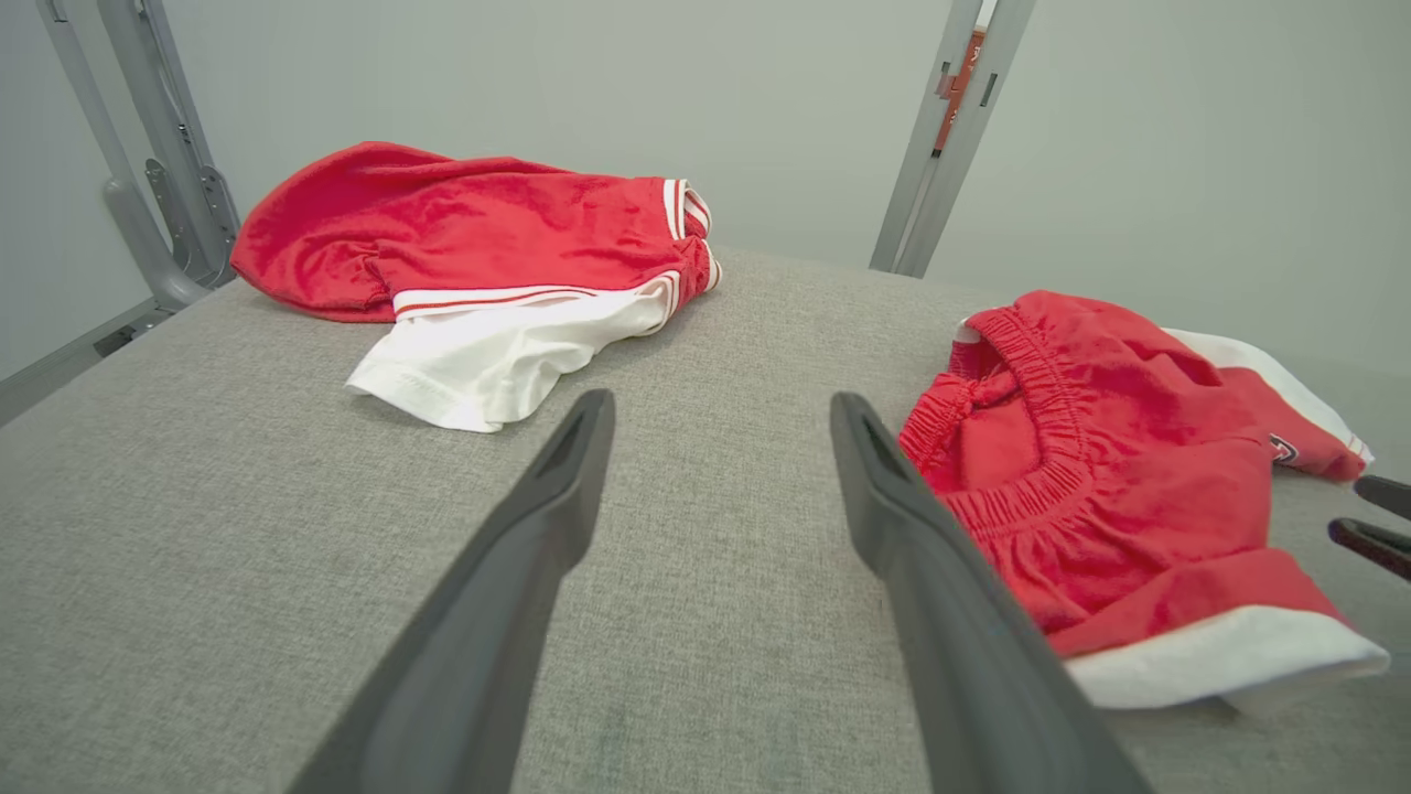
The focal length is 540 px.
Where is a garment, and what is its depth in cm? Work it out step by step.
Pixel: (526, 263)
Endpoints: (232, 261), (669, 317)
Size in the image = √((669 - 232)² + (317 - 261)²) = 441 px
Actual size ≈ 24.5 cm
Depth = focal length × actual size / size in the image = 540 × 24.5 / 441 = 30.0 cm
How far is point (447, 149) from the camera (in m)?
0.722
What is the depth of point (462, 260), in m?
0.305
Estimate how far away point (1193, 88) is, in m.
0.574
